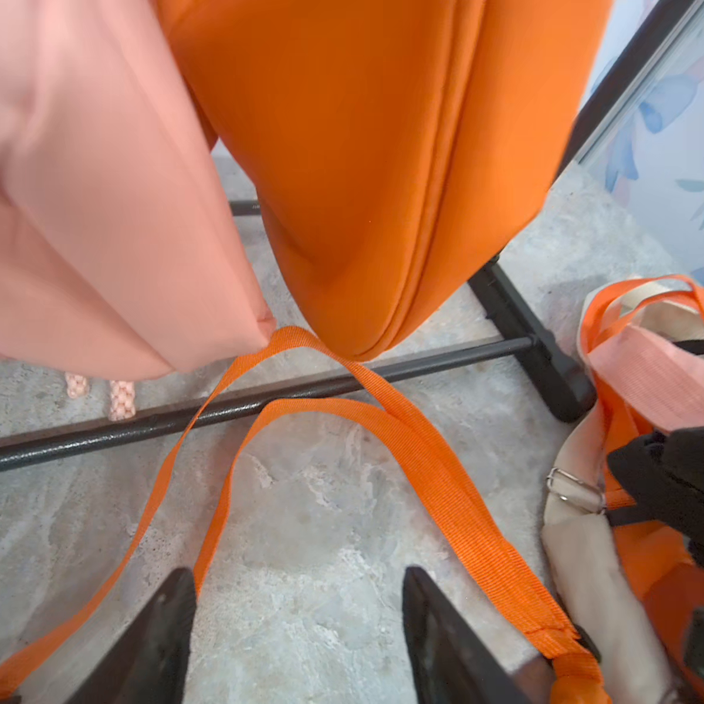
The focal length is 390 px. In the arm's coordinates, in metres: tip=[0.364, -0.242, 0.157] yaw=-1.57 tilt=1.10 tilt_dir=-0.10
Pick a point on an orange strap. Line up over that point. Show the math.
Orange strap: pixel (399, 426)
Spot straight below the gripper: (248, 624)
Error right in the image ≈ 0.093 m
Error up in the image ≈ 0.107 m
Image right, in the arm's axes = (cos(yaw), sin(yaw)) = (cos(-1.57), sin(-1.57)) = (0.001, -1.000)
Image up, in the arm's axes = (-sin(yaw), cos(yaw)) = (1.000, 0.001)
Move = error right × image right + error up × image up = 0.093 × (0.001, -1.000) + 0.107 × (1.000, 0.001) = (0.107, -0.093) m
Goal = tip + move = (0.364, -0.242) + (0.107, -0.093) = (0.471, -0.335) m
Length of the move = √(0.107² + (-0.093)²) = 0.142 m
Lined up before moving (within 0.02 m)? 0.142 ≥ 0.02, so no
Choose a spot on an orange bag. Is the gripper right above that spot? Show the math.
Orange bag: pixel (392, 115)
Spot straight below the gripper: (248, 624)
Error right in the image ≈ 0.011 m
Error up in the image ≈ 0.087 m
Image right, in the arm's axes = (cos(yaw), sin(yaw)) = (cos(-1.57), sin(-1.57)) = (0.001, -1.000)
Image up, in the arm's axes = (-sin(yaw), cos(yaw)) = (1.000, 0.001)
Move = error right × image right + error up × image up = 0.011 × (0.001, -1.000) + 0.087 × (1.000, 0.001) = (0.087, -0.011) m
Goal = tip + move = (0.364, -0.242) + (0.087, -0.011) = (0.451, -0.253) m
Length of the move = √(0.087² + (-0.011)²) = 0.088 m
Lined up (within 0.02 m)? 0.088 ≥ 0.02, so no
